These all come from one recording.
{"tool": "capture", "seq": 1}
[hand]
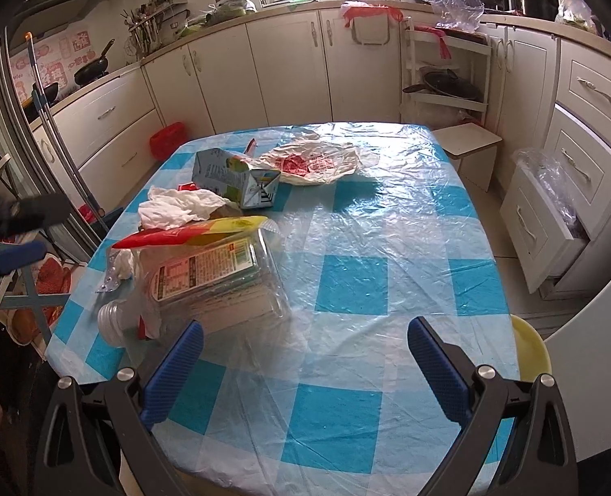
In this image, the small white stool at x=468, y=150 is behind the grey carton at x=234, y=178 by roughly 362 mm.
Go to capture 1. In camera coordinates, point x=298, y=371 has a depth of 155 mm.
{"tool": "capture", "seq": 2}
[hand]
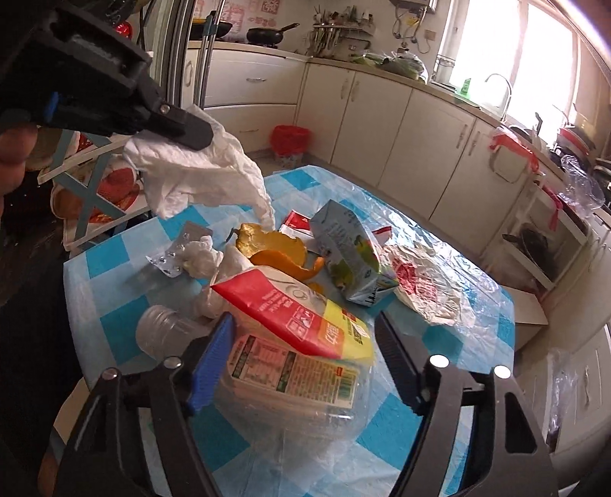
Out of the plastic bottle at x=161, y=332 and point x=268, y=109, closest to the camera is the plastic bottle at x=161, y=332.
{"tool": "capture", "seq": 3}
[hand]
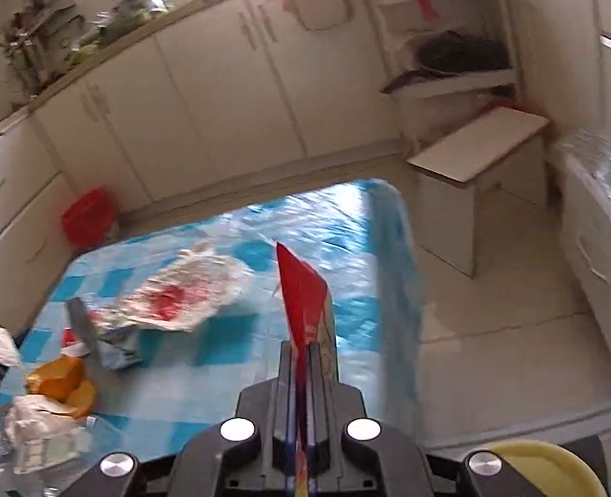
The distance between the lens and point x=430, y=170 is 761 mm.
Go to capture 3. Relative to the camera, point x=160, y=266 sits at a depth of 480 mm.
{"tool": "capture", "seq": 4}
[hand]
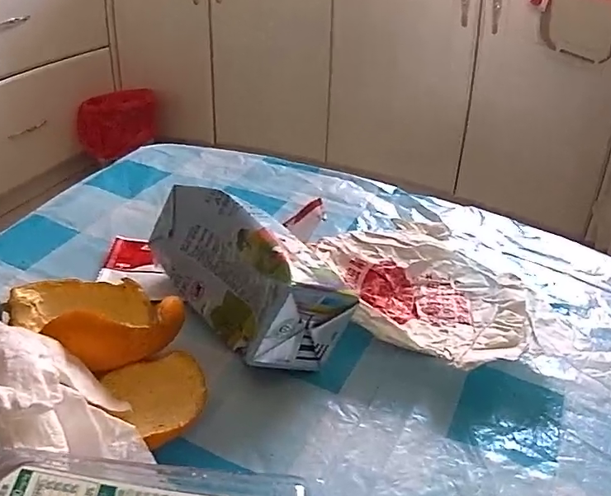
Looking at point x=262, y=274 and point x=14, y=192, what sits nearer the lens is point x=262, y=274.
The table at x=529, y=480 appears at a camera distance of 189 mm.
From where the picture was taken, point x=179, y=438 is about 198 mm away.
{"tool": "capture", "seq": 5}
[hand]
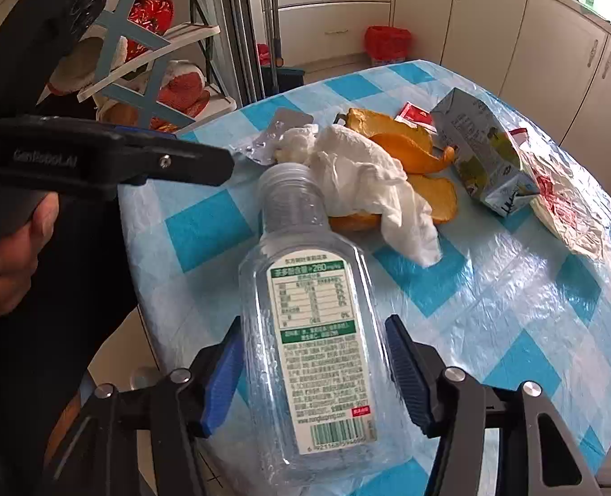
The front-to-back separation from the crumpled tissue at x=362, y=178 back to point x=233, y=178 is 71 mm.
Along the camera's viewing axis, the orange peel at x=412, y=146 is 181 mm out.
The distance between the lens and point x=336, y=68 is 1265 mm.
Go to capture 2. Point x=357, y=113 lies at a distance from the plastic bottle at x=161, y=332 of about 1446 mm.
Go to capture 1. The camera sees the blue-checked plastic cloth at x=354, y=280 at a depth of 200 mm.
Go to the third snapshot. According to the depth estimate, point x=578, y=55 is 540 mm from the camera.
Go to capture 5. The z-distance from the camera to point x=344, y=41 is 1141 mm.
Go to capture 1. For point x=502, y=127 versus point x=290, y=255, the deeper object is point x=502, y=127.
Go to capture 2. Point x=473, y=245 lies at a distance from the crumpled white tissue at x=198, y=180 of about 1352 mm.
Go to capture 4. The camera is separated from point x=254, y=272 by 238 mm.
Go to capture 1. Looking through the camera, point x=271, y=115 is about 1274 mm away.
